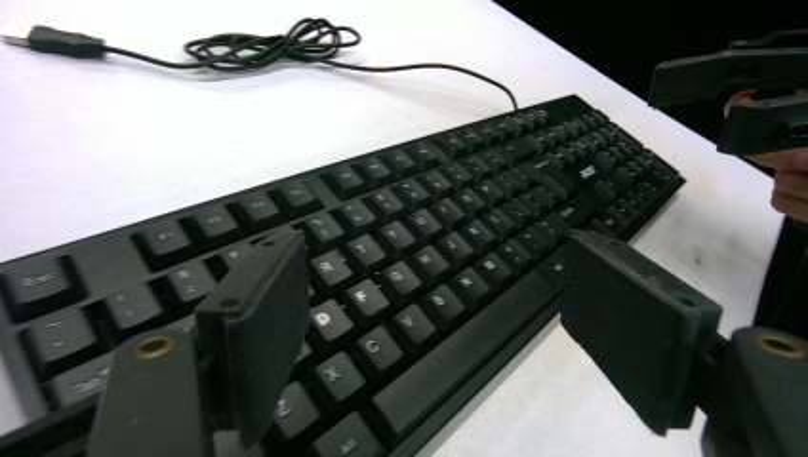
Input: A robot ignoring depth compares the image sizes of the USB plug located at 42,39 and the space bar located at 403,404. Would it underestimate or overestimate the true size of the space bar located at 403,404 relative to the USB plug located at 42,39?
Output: overestimate
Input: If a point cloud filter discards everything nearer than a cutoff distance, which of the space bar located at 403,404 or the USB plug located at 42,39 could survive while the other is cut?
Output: the USB plug
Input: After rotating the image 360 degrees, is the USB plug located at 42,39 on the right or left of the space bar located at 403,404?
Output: left
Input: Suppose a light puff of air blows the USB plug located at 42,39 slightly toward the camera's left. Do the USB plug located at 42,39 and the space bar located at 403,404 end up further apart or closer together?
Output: further apart
